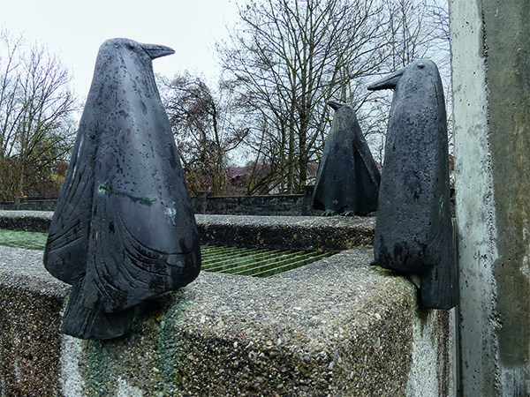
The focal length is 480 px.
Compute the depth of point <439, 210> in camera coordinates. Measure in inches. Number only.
38.5
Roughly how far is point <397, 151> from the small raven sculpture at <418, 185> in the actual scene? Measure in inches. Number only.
3.5
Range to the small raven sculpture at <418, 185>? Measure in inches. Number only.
38.6
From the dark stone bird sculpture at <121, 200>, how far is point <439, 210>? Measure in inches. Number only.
24.3
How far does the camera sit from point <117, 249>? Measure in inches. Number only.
31.1
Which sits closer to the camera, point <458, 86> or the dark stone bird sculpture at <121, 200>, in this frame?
dark stone bird sculpture at <121, 200>
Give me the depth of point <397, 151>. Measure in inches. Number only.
40.1
